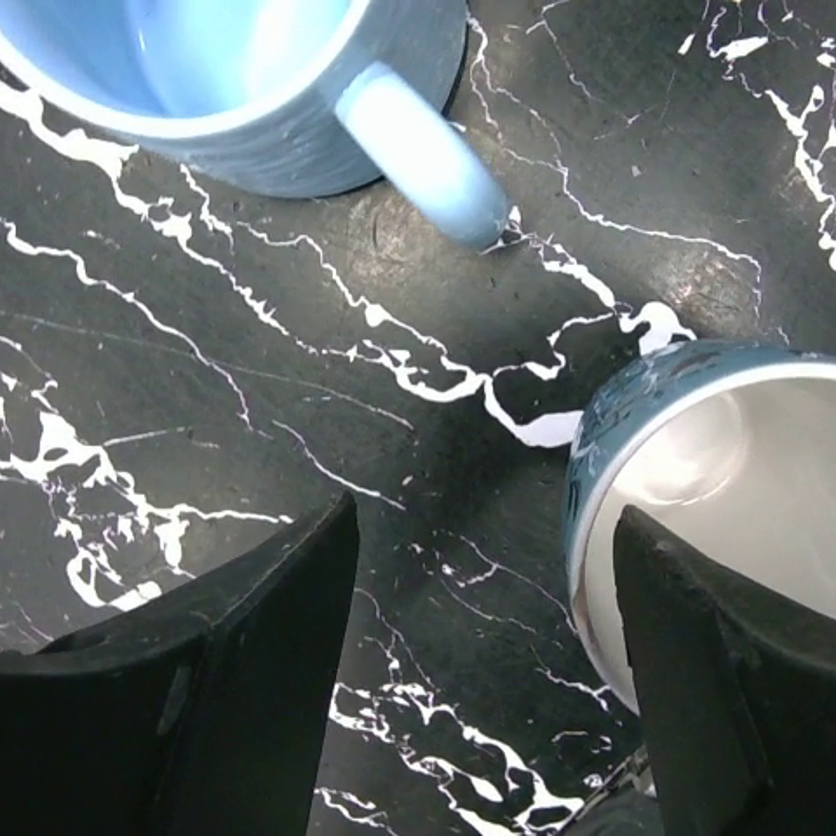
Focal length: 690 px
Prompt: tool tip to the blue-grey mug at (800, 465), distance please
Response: 9.8 cm

